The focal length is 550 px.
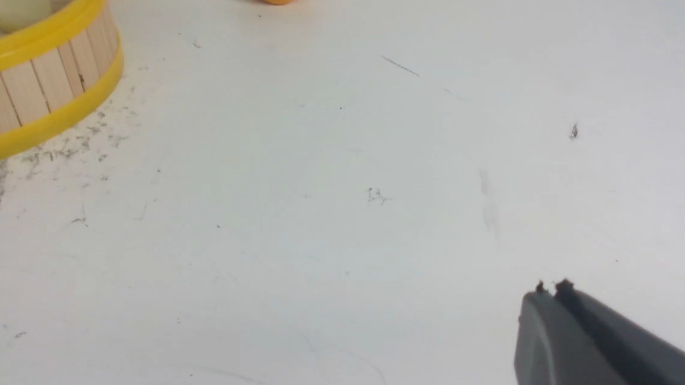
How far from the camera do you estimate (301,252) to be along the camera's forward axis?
28.4 cm

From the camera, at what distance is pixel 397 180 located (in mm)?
328

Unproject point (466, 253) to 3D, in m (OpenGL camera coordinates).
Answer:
(0.065, -0.032, -0.288)

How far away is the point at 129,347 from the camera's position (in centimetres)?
24.0

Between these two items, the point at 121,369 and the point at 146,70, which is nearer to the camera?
the point at 121,369

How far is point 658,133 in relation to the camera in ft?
1.224

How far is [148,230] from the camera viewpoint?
0.291m

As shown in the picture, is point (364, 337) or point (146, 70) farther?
point (146, 70)

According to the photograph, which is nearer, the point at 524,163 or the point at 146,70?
the point at 524,163

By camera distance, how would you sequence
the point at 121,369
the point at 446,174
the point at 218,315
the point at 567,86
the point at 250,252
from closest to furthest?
the point at 121,369, the point at 218,315, the point at 250,252, the point at 446,174, the point at 567,86

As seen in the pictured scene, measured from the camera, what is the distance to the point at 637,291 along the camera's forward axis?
0.274m

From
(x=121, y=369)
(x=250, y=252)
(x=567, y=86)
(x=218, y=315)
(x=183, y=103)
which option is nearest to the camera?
(x=121, y=369)

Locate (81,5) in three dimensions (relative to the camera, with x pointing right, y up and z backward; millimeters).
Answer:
(-161, 116, -340)

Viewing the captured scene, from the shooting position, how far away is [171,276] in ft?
0.882

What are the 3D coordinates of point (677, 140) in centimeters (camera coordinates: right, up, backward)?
(22.2, 3.5, -36.8)

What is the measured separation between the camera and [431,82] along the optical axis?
0.411 meters

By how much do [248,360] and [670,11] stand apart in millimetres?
509

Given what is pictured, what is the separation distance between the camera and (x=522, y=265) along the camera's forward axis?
0.930ft

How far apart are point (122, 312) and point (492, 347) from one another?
17.0cm

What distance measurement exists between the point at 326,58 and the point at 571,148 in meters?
0.193

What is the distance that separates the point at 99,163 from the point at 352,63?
0.200 meters

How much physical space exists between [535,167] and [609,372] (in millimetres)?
274

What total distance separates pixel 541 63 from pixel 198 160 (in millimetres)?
278
